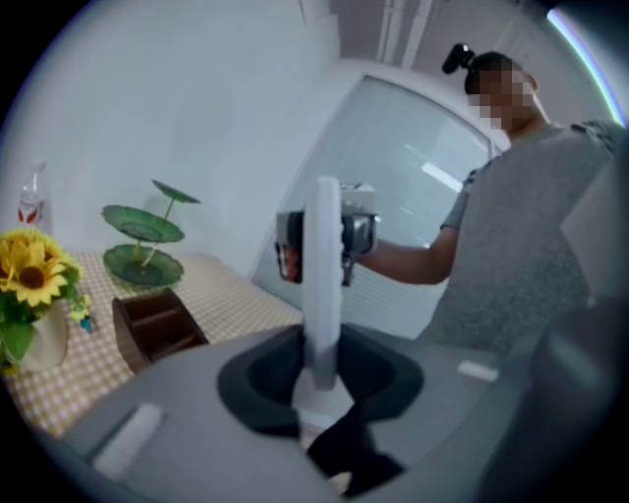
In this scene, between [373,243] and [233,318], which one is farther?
[233,318]

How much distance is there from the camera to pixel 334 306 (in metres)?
0.083

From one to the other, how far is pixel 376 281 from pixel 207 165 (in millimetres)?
899

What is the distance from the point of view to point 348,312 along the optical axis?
0.662 metres

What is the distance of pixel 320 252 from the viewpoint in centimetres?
8.2

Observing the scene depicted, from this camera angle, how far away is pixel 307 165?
0.687 m

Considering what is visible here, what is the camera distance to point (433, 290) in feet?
2.021

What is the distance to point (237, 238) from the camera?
697mm

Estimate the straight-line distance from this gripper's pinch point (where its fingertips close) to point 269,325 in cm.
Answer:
40.7

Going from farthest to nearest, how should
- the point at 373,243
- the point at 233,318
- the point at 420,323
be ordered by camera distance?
the point at 420,323 > the point at 233,318 > the point at 373,243

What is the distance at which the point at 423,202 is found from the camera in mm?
628

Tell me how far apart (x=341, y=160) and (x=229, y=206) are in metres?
0.620

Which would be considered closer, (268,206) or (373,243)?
(373,243)

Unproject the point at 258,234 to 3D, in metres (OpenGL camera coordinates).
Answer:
(-0.278, 0.082, -0.692)

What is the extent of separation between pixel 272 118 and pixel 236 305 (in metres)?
0.910

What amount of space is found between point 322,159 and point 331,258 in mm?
762

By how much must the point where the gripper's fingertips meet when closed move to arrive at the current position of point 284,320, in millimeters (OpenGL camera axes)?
(-123, -202, -394)

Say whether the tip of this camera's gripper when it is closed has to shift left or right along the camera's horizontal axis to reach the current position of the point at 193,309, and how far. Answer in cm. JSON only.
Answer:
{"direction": "left", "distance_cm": 34.0}

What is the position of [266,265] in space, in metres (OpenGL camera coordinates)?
(-0.239, -0.072, -0.695)

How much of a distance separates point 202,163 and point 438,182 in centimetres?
112.7

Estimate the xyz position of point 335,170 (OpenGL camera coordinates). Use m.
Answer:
(0.096, 0.399, -0.675)

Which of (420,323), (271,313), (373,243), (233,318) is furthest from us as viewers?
(420,323)

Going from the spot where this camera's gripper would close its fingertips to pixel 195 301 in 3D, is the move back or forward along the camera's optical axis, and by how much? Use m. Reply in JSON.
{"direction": "forward", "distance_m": 0.241}

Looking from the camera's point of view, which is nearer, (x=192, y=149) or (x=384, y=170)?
(x=192, y=149)

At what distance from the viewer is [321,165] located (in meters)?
0.682

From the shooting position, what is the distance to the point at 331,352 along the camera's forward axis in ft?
0.268

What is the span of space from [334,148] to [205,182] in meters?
0.636
